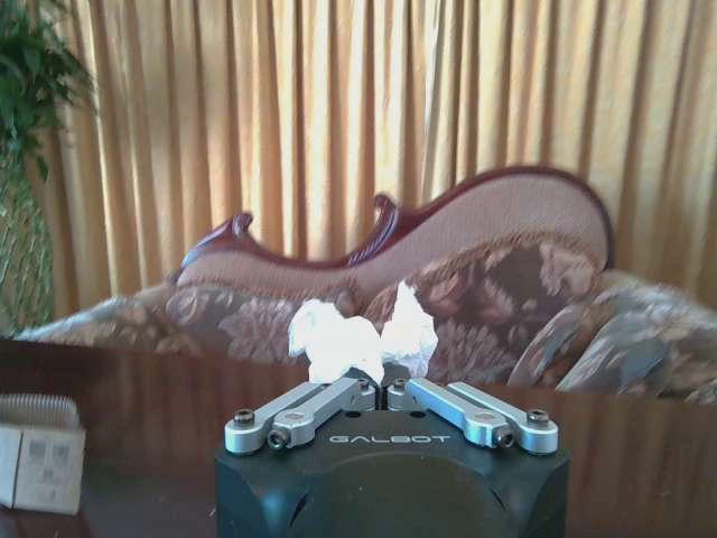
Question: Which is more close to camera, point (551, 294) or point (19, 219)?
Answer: point (551, 294)

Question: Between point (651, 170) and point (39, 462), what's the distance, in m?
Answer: approx. 2.35 metres

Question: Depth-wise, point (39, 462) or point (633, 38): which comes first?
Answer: point (39, 462)

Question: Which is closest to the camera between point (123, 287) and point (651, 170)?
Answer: point (651, 170)

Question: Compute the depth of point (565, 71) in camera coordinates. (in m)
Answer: approx. 1.95 metres

